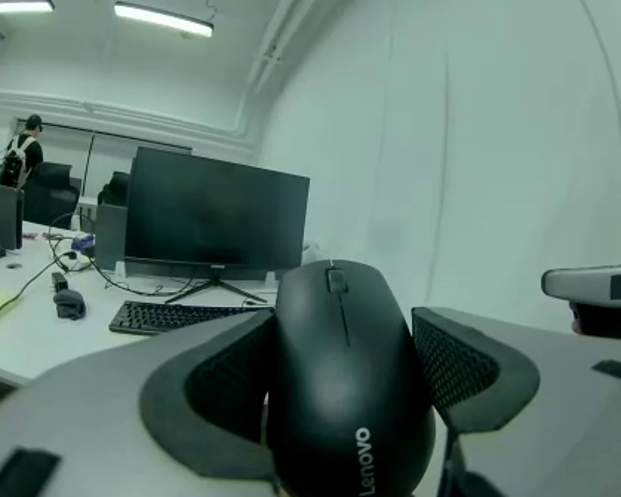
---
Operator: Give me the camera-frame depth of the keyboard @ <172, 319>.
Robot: roughly 2 feet
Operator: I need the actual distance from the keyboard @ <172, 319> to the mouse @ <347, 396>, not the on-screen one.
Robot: roughly 2 feet
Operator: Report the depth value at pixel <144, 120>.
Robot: roughly 7 feet
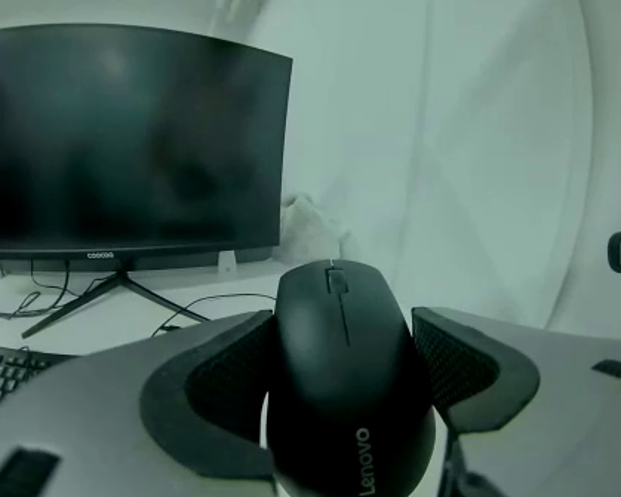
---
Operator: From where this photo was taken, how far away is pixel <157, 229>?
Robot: roughly 1 foot
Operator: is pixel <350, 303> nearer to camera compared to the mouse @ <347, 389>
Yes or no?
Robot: no
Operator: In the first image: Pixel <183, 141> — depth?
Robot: roughly 8 feet
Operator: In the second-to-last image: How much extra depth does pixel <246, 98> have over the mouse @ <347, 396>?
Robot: roughly 8 feet
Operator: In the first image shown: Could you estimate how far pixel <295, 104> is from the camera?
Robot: roughly 6 feet
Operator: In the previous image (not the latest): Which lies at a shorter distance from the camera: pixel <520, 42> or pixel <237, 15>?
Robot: pixel <520, 42>
